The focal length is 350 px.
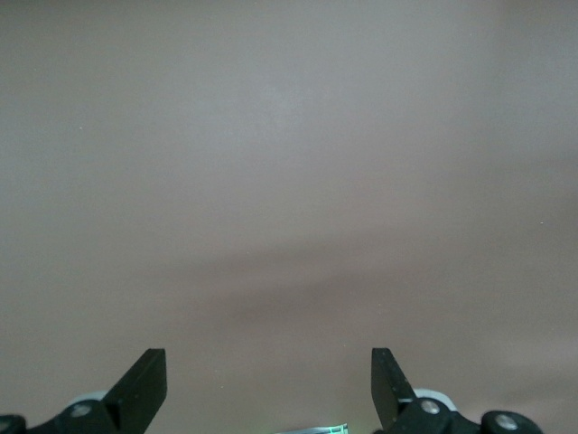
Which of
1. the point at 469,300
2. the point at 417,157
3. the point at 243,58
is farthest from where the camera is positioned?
the point at 469,300

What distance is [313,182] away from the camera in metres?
0.620

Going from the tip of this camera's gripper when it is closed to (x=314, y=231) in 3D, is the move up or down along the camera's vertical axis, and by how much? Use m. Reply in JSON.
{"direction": "up", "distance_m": 0.042}

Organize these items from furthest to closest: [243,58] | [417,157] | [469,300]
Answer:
[469,300], [417,157], [243,58]

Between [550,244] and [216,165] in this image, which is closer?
[216,165]

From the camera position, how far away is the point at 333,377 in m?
0.682

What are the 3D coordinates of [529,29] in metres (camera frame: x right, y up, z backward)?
(0.405, 0.326, -0.592)

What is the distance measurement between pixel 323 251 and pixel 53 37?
57.5cm

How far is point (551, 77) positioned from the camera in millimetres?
606

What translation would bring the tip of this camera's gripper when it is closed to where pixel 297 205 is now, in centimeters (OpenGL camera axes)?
(2.1, 8.9, -46.1)

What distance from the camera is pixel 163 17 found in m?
0.566

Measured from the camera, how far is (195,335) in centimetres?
65.7

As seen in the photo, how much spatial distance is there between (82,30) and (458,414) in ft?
2.321

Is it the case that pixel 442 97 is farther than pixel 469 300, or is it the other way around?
pixel 469 300

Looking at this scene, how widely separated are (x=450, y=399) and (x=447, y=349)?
0.110 metres

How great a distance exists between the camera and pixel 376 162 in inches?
24.35

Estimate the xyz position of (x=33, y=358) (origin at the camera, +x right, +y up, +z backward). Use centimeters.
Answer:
(-48.5, -25.8, -65.2)

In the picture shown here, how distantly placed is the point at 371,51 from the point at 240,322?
534mm

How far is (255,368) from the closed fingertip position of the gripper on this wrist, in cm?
55.8

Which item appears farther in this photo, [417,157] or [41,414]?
[41,414]

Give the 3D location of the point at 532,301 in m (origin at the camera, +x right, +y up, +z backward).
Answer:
(0.467, -0.156, -0.673)

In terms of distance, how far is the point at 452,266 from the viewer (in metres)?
0.655

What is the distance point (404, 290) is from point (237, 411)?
15.89 inches

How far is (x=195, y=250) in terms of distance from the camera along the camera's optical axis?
631 mm

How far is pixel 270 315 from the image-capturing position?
25.84 inches

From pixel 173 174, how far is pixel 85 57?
0.236 metres

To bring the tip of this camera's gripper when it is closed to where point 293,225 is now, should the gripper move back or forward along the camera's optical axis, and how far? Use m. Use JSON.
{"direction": "forward", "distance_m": 0.467}
